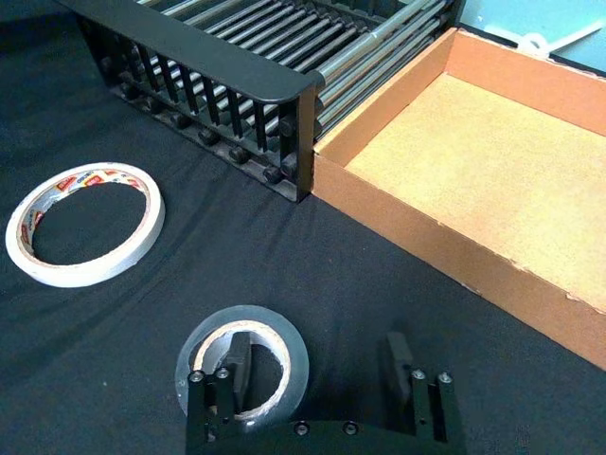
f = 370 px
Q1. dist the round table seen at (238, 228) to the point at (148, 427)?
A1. No round table in view, so I can't say.

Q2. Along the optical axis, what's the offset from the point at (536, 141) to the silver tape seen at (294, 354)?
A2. -0.112 metres.

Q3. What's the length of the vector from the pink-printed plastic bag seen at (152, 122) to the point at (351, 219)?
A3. I can't find the pink-printed plastic bag in this picture.

